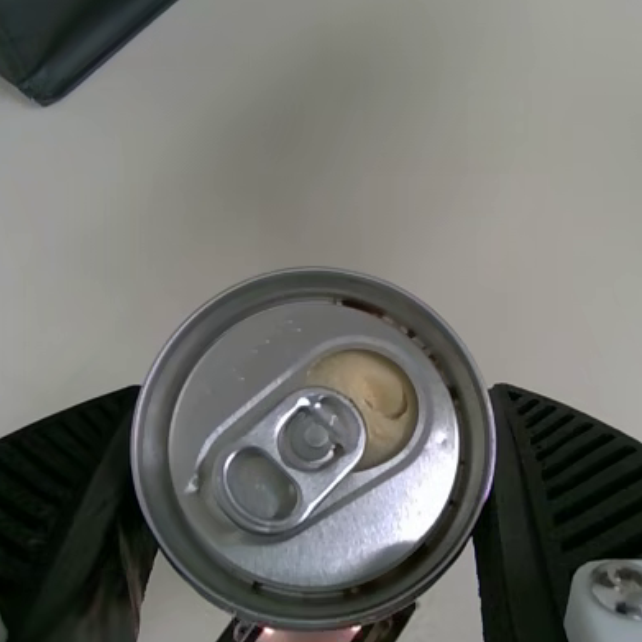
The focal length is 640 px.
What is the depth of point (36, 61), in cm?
34.7
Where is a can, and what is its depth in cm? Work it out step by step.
Pixel: (314, 419)
Opposite edges: (312, 268), (312, 629)
Apparent span = 629 − 268 = 361 px
Physical span ≈ 5.7 cm
Depth = focal length × physical span ÷ apparent span = 640 × 5.7 ÷ 361 = 10.1 cm
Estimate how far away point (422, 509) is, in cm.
9.8
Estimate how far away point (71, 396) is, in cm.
29.3
